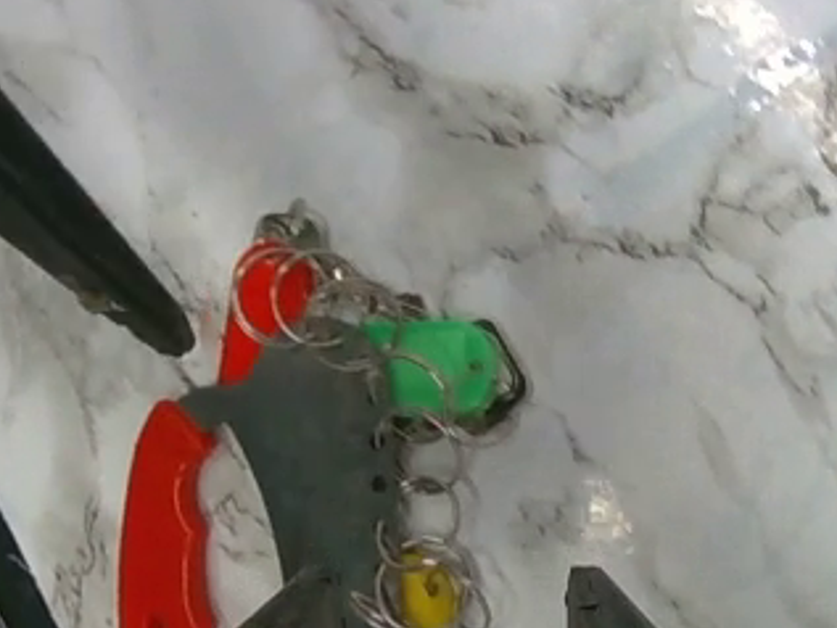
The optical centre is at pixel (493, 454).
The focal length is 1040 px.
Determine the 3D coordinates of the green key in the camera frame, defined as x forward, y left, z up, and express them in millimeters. (235, 7, 24)
